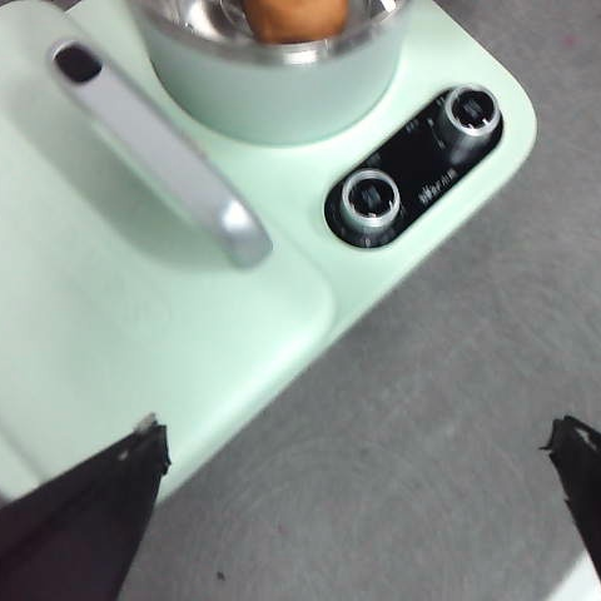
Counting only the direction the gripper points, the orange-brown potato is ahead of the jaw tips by 21.6 cm.
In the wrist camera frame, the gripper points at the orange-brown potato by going up.
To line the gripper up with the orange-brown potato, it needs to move 4.3 cm to the left.
